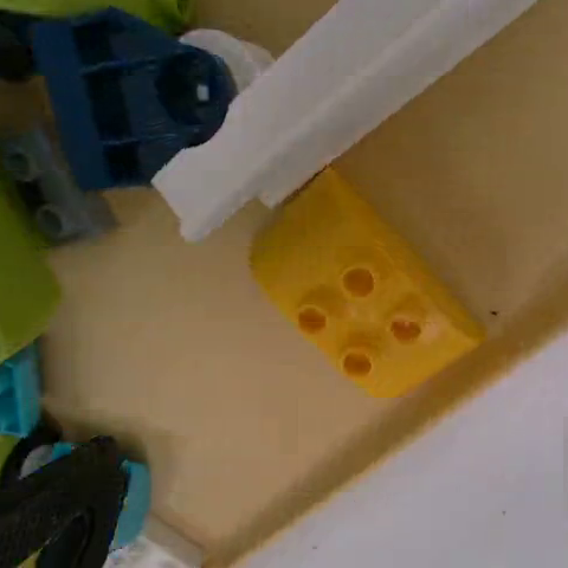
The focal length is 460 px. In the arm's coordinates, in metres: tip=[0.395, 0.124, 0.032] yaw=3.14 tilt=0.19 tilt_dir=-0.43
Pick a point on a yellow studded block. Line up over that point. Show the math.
Yellow studded block: at (337, 271)
Where the gripper would land: (367, 379)
Offset right in the picture ≈ -0.008 m
Offset up in the picture ≈ 0.030 m
Picture right, in the arm's axes = (cos(yaw), sin(yaw)) = (cos(3.14), sin(3.14)) = (-1.000, 0.002)
Picture up, in the arm's axes = (-sin(yaw), cos(yaw)) = (-0.002, -1.000)
Move = offset right * picture right + offset up * picture up = -0.008 * (-1.000, 0.002) + 0.030 * (-0.002, -1.000) = (0.008, -0.030) m
Goal = tip + move = (0.395, 0.124) + (0.008, -0.030) = (0.403, 0.094) m
Distance to move = sqrt(0.008^2 + (-0.030)^2) = 0.031 m
Lined up before the move (within 0.02 m)? 0.031 >= 0.02, so no
